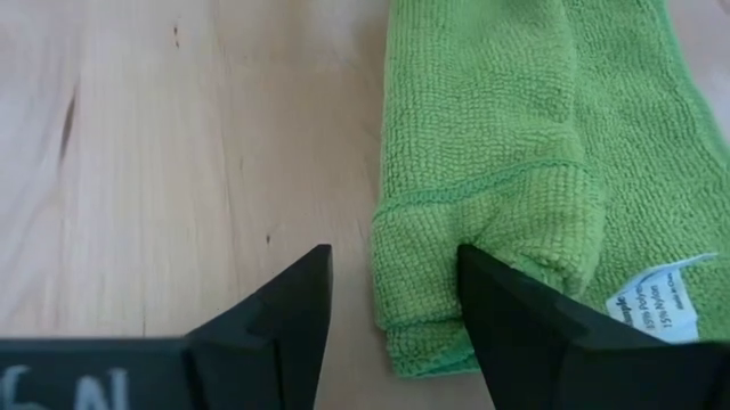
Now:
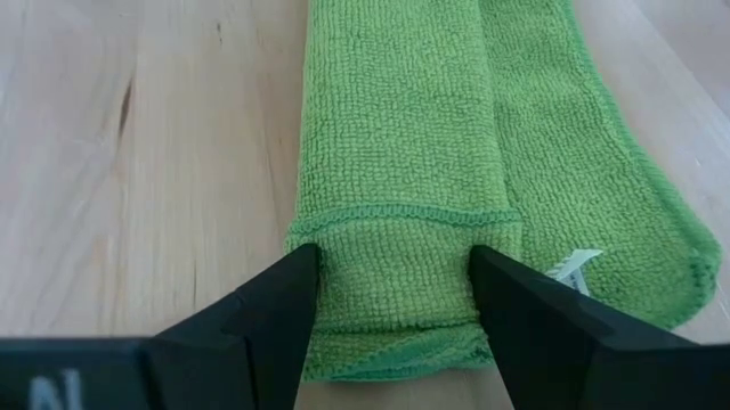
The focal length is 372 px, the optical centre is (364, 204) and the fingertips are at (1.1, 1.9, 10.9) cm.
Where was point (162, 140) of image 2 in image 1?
[110, 163]
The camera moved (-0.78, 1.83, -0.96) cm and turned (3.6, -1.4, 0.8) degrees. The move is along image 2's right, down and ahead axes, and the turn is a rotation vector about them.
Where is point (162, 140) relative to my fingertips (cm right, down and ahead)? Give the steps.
Same point in image 1: (110, 163)
Lens distortion: small
Without the rotation = (110, 163) rotated by (-3.6, 1.4, -0.8) degrees = (124, 190)
Parallax in y = 190 - 140 = 50 px
Pixels from centre = 190 - 204 = -14 px
Depth = (focal length * move down - pixels from centre * move ahead) / parallax = (372 * 1.83 - (-14) * (-0.96)) / 50 = (680.76 - 13.44) / 50 = 667.32 / 50 = 13.3 cm
Right of the camera = (x - centre x) * depth / focal length = (162 - 364) * 13.3 / 372 = -7.2 cm
Down from the camera = (y - centre y) * depth / focal length = (140 - 204) * 13.3 / 372 = -2.3 cm
From the fingertips = (right, down, depth) - fingertips = (-7.2, -2.3, 13.3) - (1.1, 1.9, 10.9) = (-8.3, -4.2, 2.4) cm
Is that point where the fingertips would close? no
